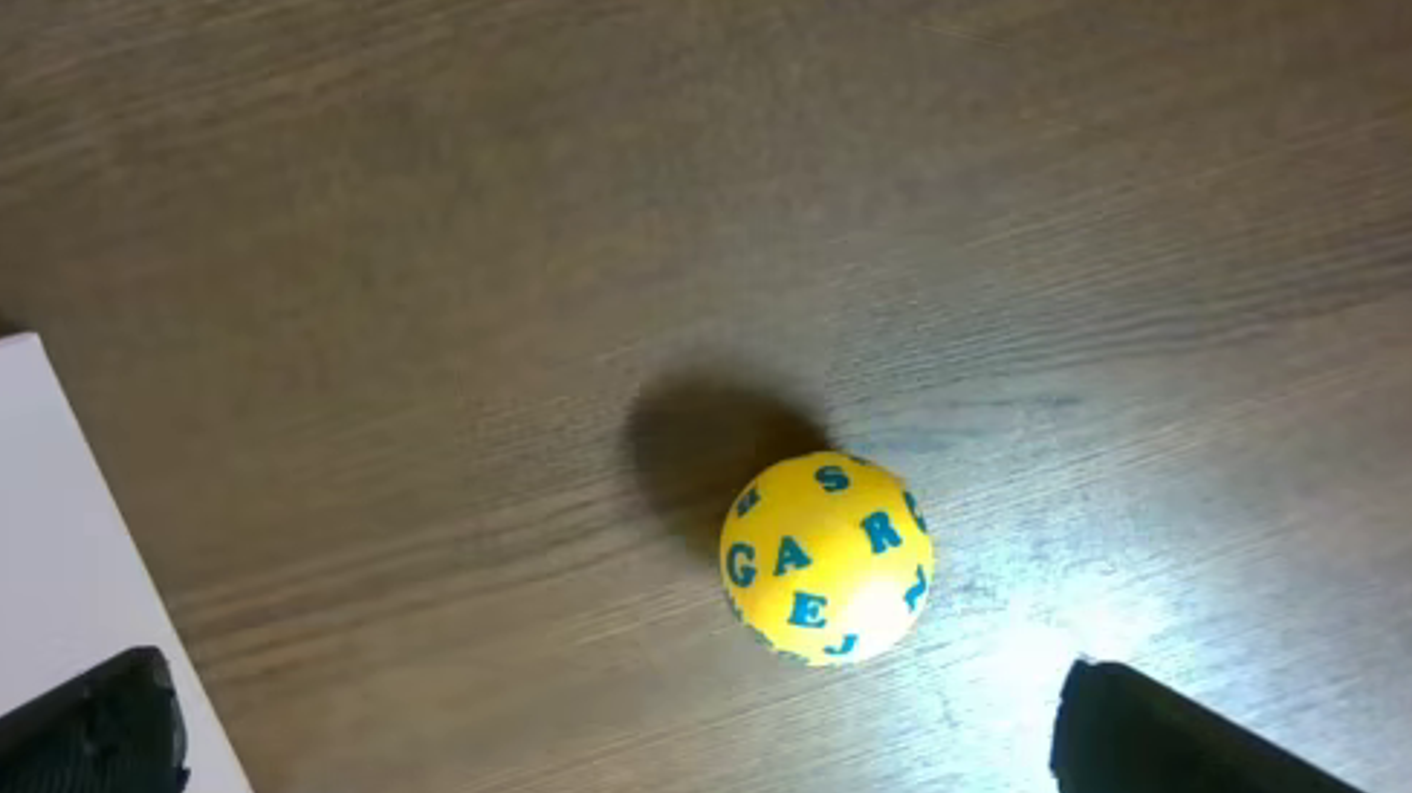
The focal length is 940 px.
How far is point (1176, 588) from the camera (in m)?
0.348
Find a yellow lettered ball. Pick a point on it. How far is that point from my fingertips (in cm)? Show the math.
Where the fingertips would meet: at (629, 703), depth ~ 9.5 cm
Yellow lettered ball: at (828, 551), depth ~ 26.6 cm
Ahead = object depth - fingertip depth = 26.6 - 9.5 = 17.1 cm
Right of the fingertips ~ 5.6 cm
Down from the fingertips ~ 2.0 cm
Distance = sqrt(ahead**2 + right**2 + down**2) = sqrt(17.1**2 + 5.6**2 + 2.0**2) = 18.1 cm
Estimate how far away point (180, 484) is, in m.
0.304
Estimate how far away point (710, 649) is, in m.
0.332
